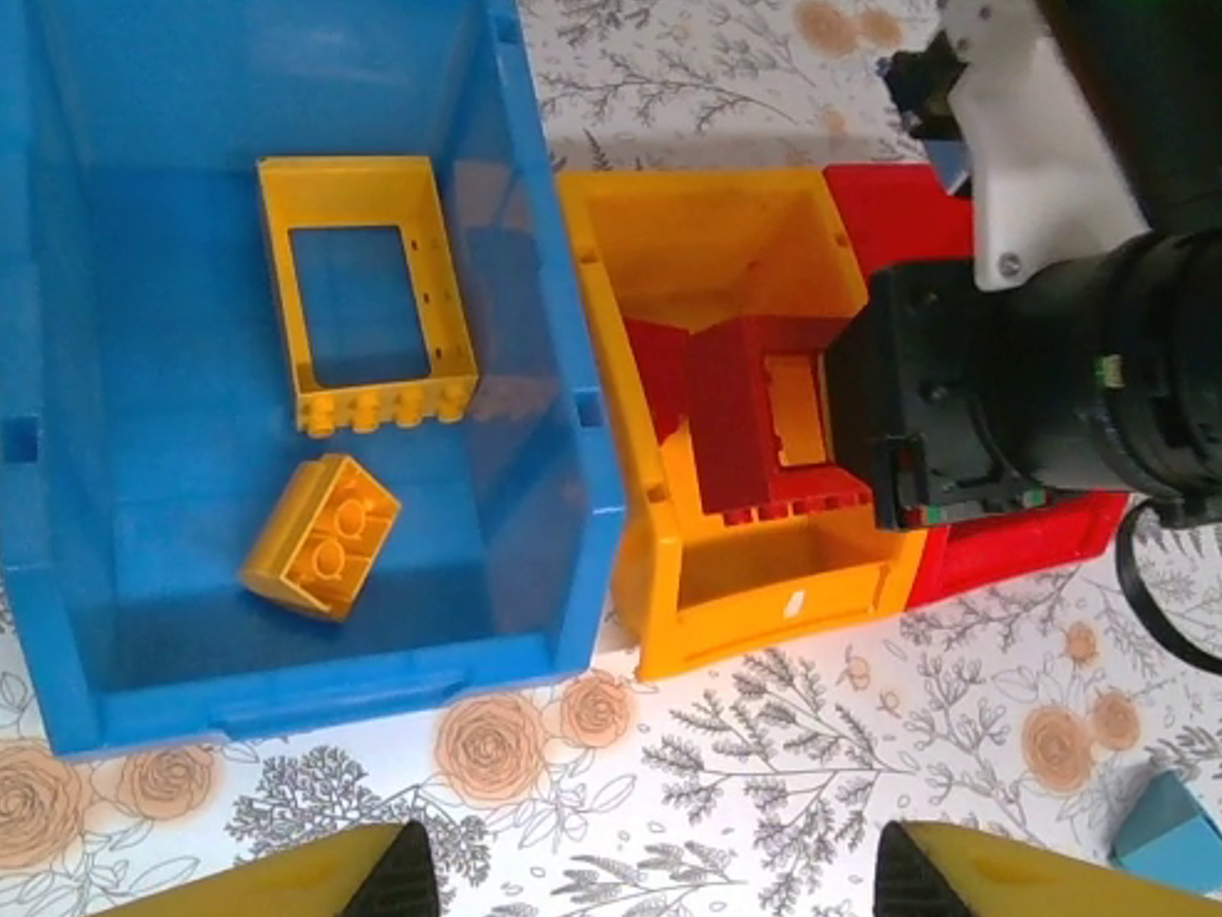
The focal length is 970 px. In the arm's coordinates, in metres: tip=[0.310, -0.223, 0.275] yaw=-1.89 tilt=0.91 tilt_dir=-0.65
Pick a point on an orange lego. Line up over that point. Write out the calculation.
Orange lego: pixel (323, 536)
Going straight down, the gripper lands at: (356, 899)
Gap right in the image ≈ -0.025 m
Gap up in the image ≈ 0.113 m
Image right, in the arm's axes = (cos(yaw), sin(yaw)) = (cos(-1.89), sin(-1.89)) = (-0.314, -0.949)
Image up, in the arm's axes = (-sin(yaw), cos(yaw)) = (0.949, -0.314)
Move = gap right × image right + gap up × image up = -0.025 × (-0.314, -0.949) + 0.113 × (0.949, -0.314) = (0.115, -0.012) m
Goal = tip + move = (0.310, -0.223) + (0.115, -0.012) = (0.425, -0.235) m
Distance to move = √(0.115² + (-0.012)²) = 0.116 m
Lined up before the move (within 0.02 m)? 0.116 ≥ 0.02, so no
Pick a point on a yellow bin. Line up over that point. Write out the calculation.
Yellow bin: pixel (687, 251)
Going straight down, the gripper lands at: (356, 899)
Gap right in the image ≈ 0.103 m
Gap up in the image ≈ 0.246 m
Image right, in the arm's axes = (cos(yaw), sin(yaw)) = (cos(-1.89), sin(-1.89)) = (-0.314, -0.949)
Image up, in the arm's axes = (-sin(yaw), cos(yaw)) = (0.949, -0.314)
Move = gap right × image right + gap up × image up = 0.103 × (-0.314, -0.949) + 0.246 × (0.949, -0.314) = (0.201, -0.175) m
Goal = tip + move = (0.310, -0.223) + (0.201, -0.175) = (0.511, -0.398) m
Distance to move = √(0.201² + (-0.175)²) = 0.267 m
Lined up before the move (within 0.02 m)? 0.267 ≥ 0.02, so no
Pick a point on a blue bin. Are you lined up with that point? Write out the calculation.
Blue bin: pixel (159, 53)
Going straight down, the gripper lands at: (356, 899)
Gap right in the image ≈ -0.096 m
Gap up in the image ≈ 0.260 m
Image right, in the arm's axes = (cos(yaw), sin(yaw)) = (cos(-1.89), sin(-1.89)) = (-0.314, -0.949)
Image up, in the arm's axes = (-sin(yaw), cos(yaw)) = (0.949, -0.314)
Move = gap right × image right + gap up × image up = -0.096 × (-0.314, -0.949) + 0.260 × (0.949, -0.314) = (0.277, 0.009) m
Goal = tip + move = (0.310, -0.223) + (0.277, 0.009) = (0.587, -0.214) m
Distance to move = √(0.277² + 0.009²) = 0.277 m
Lined up (within 0.02 m)? 0.277 ≥ 0.02, so no
